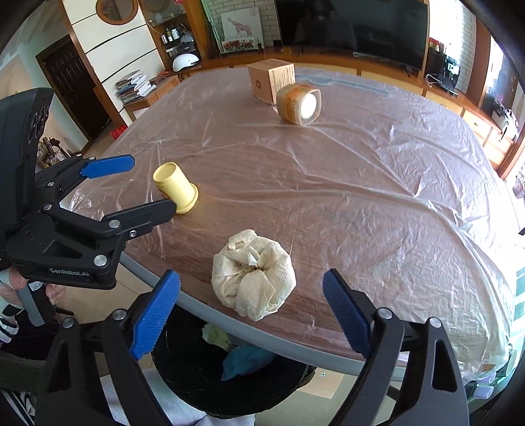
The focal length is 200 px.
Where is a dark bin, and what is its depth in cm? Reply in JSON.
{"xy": [188, 363], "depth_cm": 26.7}
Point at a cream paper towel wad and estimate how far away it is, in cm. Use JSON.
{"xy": [252, 272], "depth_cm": 12.3}
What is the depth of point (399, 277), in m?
0.121
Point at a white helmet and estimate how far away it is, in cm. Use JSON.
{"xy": [188, 59], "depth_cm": 141.9}
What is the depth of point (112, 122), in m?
2.377
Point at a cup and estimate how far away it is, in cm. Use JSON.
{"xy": [170, 179], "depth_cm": 15.4}
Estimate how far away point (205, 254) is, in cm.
15.9
